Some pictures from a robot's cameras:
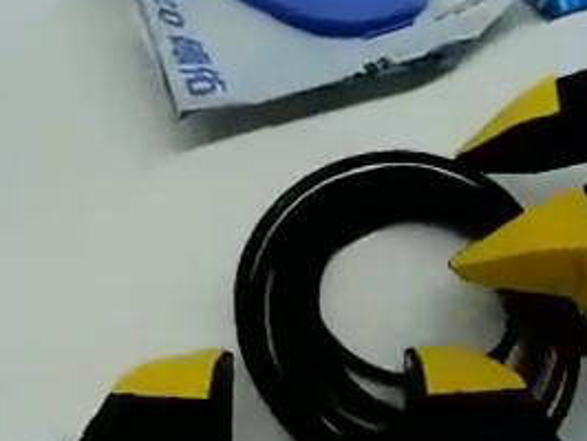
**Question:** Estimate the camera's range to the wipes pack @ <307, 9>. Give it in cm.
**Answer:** 17.7 cm

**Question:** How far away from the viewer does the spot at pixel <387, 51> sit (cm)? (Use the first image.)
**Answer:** 18.0 cm

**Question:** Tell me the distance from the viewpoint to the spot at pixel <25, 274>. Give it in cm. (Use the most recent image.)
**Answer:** 13.1 cm

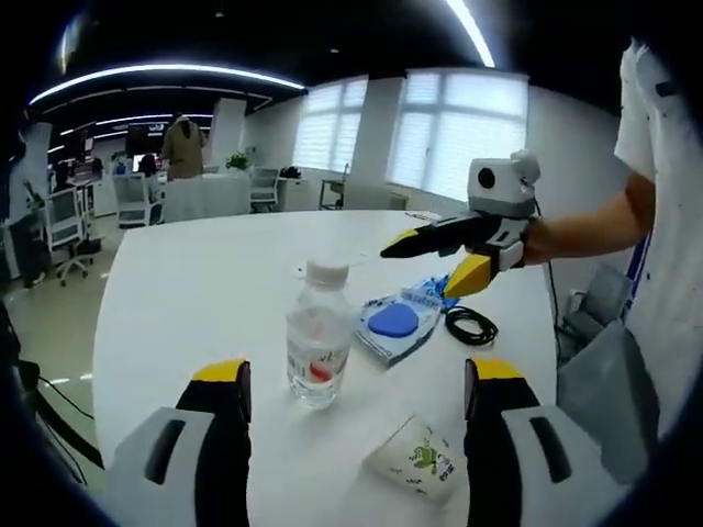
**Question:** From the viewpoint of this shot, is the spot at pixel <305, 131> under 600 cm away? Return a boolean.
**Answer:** true

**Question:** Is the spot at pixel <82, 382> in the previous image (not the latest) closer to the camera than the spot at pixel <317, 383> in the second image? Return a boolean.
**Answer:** true

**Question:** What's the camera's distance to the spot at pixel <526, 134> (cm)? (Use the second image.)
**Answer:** 173.2 cm

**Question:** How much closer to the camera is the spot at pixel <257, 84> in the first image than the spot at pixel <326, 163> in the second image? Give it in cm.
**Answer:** 358.3 cm

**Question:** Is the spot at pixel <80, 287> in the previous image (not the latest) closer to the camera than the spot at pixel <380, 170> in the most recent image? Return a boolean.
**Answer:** true

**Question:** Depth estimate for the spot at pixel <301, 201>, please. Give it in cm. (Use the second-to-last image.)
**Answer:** 14.6 cm

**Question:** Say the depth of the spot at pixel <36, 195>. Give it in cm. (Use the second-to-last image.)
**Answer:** 14.0 cm

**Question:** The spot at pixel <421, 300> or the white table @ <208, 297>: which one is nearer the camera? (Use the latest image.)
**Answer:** the white table @ <208, 297>

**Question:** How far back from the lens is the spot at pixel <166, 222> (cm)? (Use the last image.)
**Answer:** 73.3 cm

